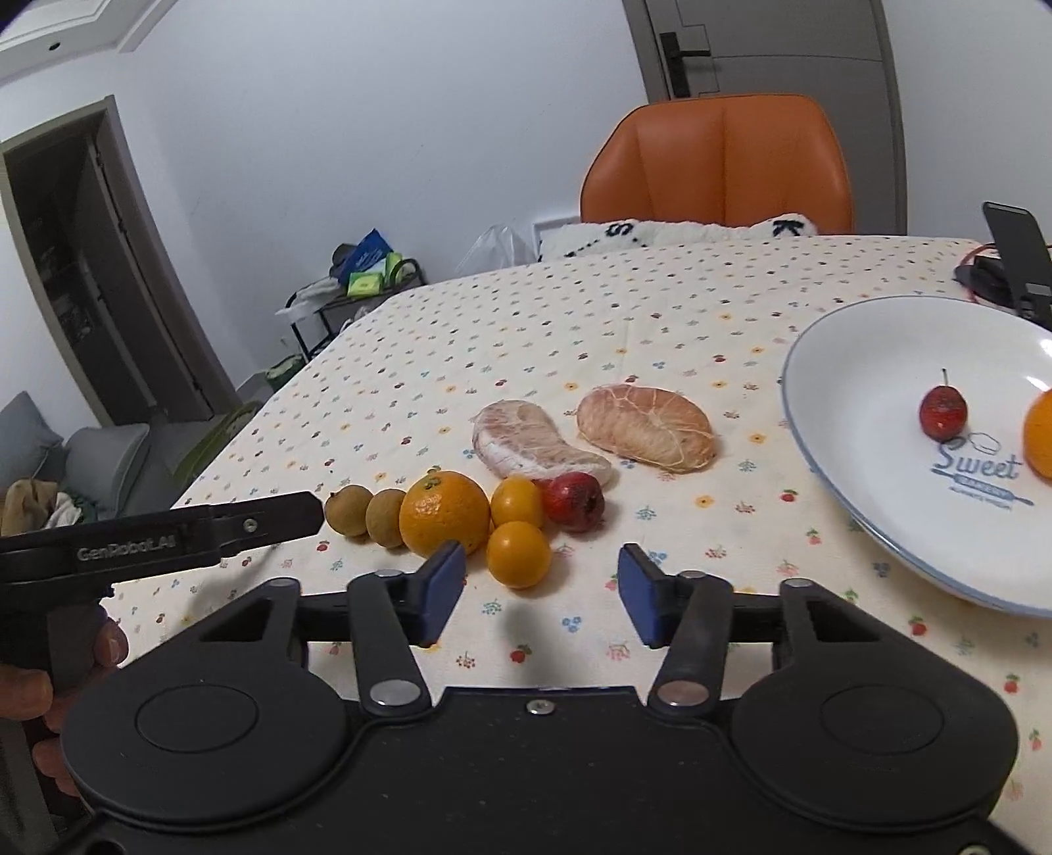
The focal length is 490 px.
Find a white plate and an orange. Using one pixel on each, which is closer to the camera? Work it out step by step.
White plate: at (893, 485), depth ≈ 16.4 cm
Orange: at (444, 506), depth ≈ 19.1 cm
Compare the depths: 16.4 < 19.1
Closer to the camera: white plate
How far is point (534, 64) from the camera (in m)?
1.297
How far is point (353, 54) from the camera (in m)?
1.341
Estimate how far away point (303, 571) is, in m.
0.220
